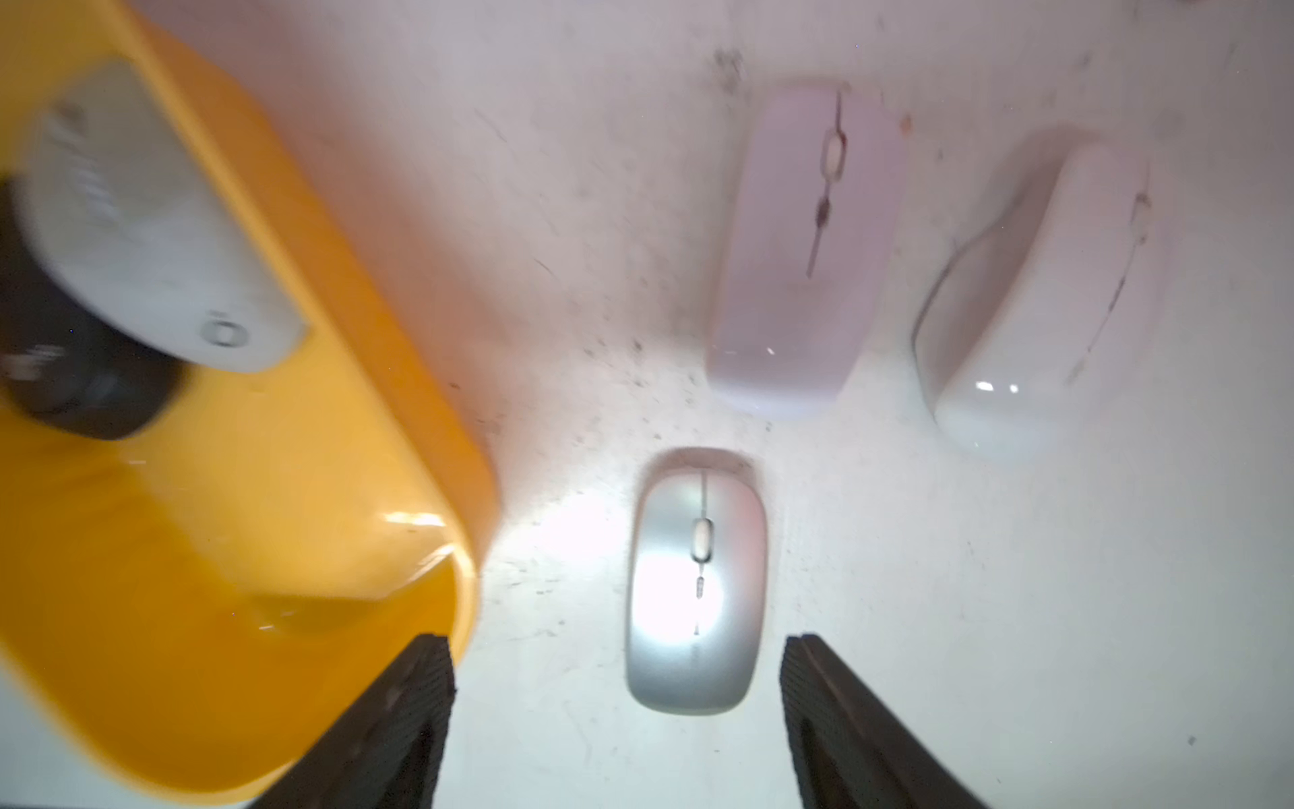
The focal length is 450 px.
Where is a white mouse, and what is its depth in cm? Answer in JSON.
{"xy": [815, 192], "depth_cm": 17.0}
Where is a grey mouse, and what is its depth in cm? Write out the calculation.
Pixel: (698, 574)
Endpoints: (688, 714), (706, 470)
Apparent size = sqrt((706 - 688)^2 + (714 - 470)^2) = 245 px
Actual size: about 10.7 cm
Distance = focal length * actual size / apparent size = 450 * 10.7 / 245 = 19.7 cm
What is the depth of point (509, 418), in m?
0.199
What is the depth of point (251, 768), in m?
0.166
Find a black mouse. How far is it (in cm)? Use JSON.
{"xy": [118, 372], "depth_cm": 17.2}
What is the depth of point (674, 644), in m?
0.201
